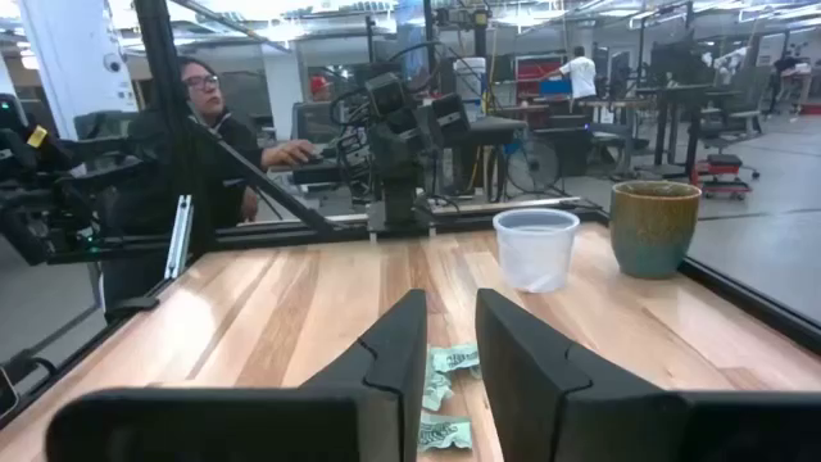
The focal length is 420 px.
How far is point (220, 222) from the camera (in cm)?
80.2
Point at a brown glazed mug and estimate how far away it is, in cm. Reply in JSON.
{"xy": [654, 209], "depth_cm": 49.7}
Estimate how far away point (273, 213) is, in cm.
89.2
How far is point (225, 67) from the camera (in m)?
3.77
